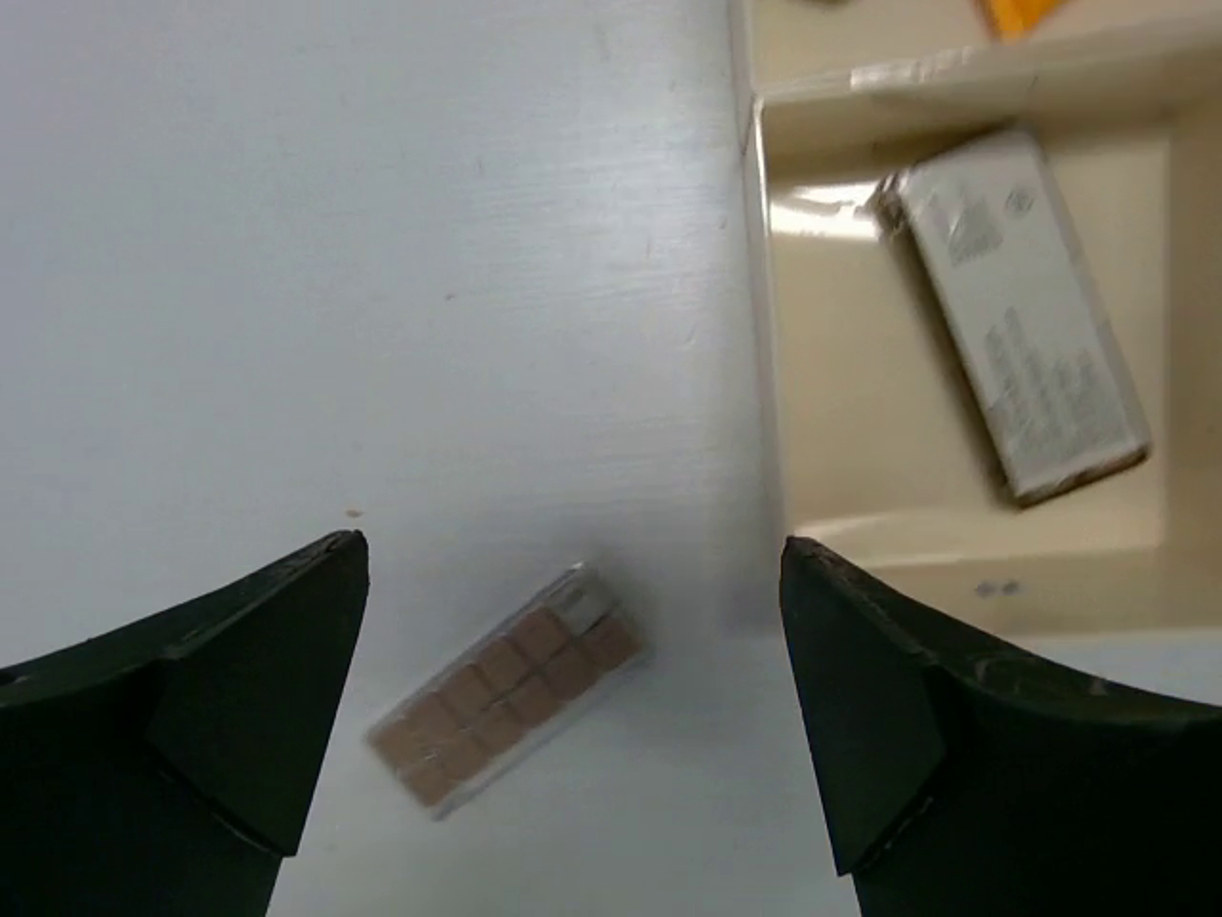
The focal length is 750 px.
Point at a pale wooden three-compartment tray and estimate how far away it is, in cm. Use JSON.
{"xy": [860, 86], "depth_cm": 20.5}
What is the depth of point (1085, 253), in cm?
26.4
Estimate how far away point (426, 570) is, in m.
0.322
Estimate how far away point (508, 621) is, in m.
0.318
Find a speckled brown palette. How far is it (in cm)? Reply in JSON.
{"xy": [506, 696], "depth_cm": 31.4}
